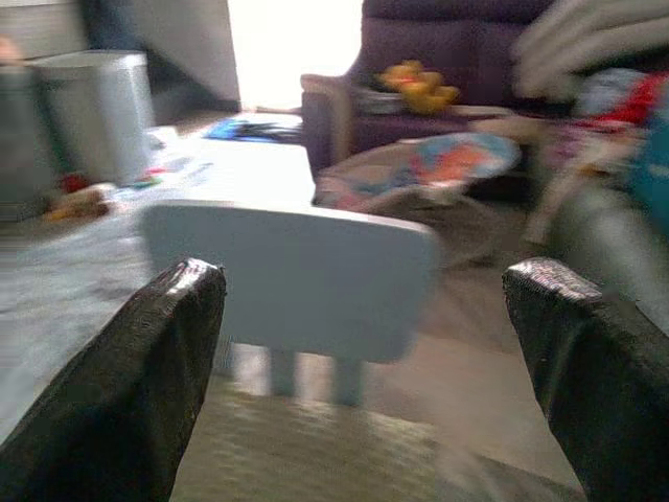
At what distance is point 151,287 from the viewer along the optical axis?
0.082 meters

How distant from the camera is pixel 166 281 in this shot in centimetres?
8.3

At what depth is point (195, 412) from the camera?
0.280 feet

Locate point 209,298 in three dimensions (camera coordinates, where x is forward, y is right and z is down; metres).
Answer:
(0.091, -0.027, 0.011)

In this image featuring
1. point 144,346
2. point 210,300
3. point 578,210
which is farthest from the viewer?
point 578,210

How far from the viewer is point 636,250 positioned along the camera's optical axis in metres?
0.824

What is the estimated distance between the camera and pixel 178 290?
0.263 feet

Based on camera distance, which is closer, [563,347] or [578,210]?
[563,347]

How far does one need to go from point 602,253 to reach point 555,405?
954 millimetres

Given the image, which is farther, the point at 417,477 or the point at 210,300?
the point at 417,477

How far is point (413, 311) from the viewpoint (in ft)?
1.666

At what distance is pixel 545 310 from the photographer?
0.086 meters

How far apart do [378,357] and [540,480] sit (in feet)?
1.966

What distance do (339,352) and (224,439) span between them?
0.555ft

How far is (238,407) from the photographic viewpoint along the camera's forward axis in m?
0.541

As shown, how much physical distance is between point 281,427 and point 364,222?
10.45 inches

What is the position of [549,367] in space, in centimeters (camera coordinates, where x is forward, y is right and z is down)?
(8.4, 4.2, 2.4)

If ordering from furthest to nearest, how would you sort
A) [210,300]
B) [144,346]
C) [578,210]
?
[578,210] → [210,300] → [144,346]

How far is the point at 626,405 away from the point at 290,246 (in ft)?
1.472

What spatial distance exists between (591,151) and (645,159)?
0.217 m

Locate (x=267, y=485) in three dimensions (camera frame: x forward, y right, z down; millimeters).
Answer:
(456, -76, 255)

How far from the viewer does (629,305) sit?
7.5 centimetres

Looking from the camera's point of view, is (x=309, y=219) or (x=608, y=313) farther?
(x=309, y=219)
